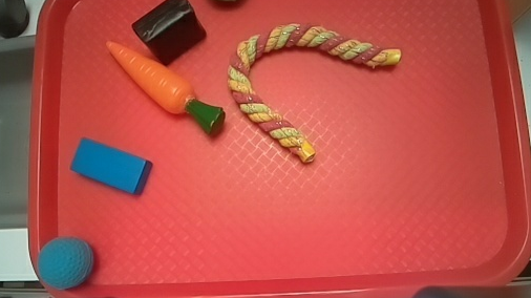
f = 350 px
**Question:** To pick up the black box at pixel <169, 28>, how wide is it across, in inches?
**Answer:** I'd say 1.8 inches.

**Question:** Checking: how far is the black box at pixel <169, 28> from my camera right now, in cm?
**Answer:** Roughly 26.7 centimeters from the viewpoint.

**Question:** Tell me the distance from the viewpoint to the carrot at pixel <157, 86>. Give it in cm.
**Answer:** Roughly 27.9 centimeters from the viewpoint.

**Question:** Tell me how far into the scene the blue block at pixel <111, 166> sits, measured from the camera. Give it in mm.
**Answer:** About 279 millimeters.

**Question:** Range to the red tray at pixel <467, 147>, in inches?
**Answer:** The depth is 11.2 inches.

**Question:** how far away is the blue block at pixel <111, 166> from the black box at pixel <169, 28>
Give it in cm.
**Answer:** 11.9 centimeters or so.

